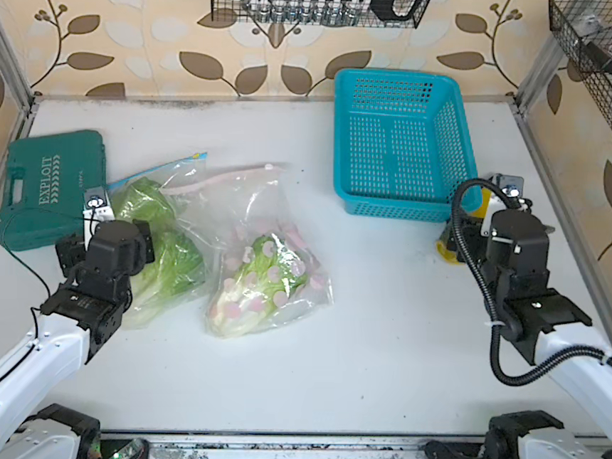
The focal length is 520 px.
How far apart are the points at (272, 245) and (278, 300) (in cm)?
8.7
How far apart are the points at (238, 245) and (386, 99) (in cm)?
52.9
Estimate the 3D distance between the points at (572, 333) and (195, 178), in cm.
60.7
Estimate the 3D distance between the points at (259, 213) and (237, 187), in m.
0.067
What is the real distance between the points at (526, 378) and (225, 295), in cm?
43.7
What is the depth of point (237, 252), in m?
0.850
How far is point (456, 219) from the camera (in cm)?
78.0
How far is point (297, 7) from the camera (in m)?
0.893
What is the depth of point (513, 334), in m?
0.606
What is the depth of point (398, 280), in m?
0.978
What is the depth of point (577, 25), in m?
0.882
